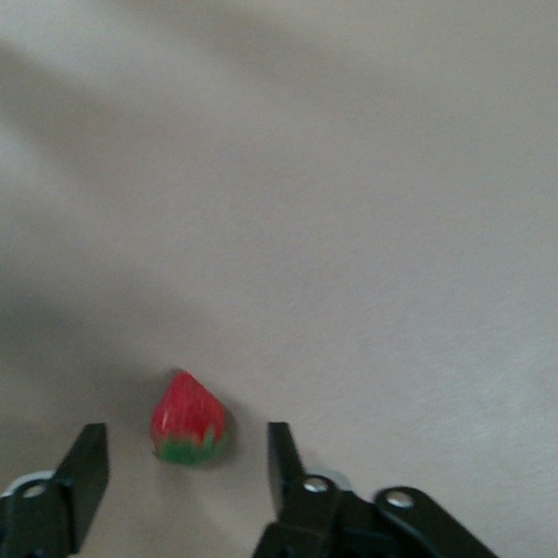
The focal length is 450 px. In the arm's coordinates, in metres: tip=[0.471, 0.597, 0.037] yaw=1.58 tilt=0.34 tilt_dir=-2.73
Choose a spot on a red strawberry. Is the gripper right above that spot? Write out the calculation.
Red strawberry: at (188, 429)
Going straight down, the gripper lands at: (199, 434)
Offset right in the picture ≈ -0.004 m
Offset up in the picture ≈ 0.002 m
Picture right, in the arm's axes = (cos(yaw), sin(yaw)) = (cos(1.58), sin(1.58)) = (-0.009, 1.000)
Picture up, in the arm's axes = (-sin(yaw), cos(yaw)) = (-1.000, -0.009)
Move = offset right × picture right + offset up × picture up = -0.004 × (-0.009, 1.000) + 0.002 × (-1.000, -0.009) = (-0.002, -0.004) m
Target = tip + move = (0.471, 0.597) + (-0.002, -0.004) = (0.469, 0.593) m
Length of the move = √((-0.002)² + (-0.004)²) = 0.004 m
Lined up (within 0.02 m)? 0.004 < 0.02, so yes
